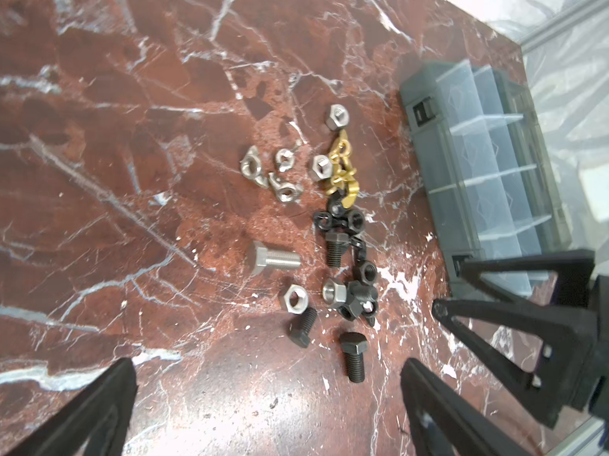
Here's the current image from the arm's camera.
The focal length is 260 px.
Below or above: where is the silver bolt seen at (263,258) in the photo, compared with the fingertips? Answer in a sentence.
The silver bolt seen at (263,258) appears above the fingertips in the photo.
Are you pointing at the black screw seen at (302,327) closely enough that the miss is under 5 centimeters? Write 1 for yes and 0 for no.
0
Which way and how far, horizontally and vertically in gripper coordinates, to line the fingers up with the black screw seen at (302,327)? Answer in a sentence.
The sideways and vertical offset from the gripper's axis to the black screw seen at (302,327) is 3.0 centimeters right and 9.6 centimeters down.
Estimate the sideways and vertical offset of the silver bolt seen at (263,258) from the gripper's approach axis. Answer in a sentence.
In the end effector's frame, pointing the fingers straight at the silver bolt seen at (263,258) calls for a shift of 0.4 centimeters left and 3.2 centimeters down.
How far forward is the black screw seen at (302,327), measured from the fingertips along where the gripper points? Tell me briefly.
11.2 centimeters ahead.
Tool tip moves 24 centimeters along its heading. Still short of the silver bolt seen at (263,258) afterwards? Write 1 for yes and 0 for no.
0
